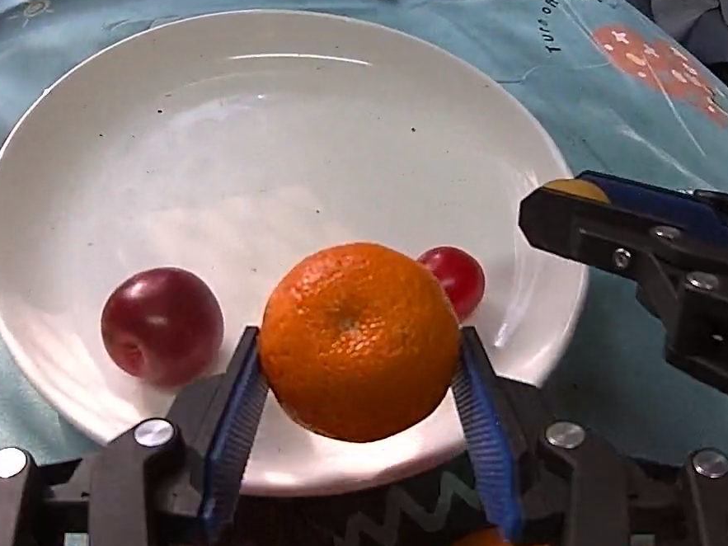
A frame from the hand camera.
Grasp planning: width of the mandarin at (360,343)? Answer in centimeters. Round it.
4 centimeters
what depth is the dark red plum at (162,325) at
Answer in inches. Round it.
6 inches
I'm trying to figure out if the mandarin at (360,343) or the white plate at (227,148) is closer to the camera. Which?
the mandarin
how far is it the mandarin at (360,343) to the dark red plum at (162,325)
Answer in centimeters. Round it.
7 centimeters
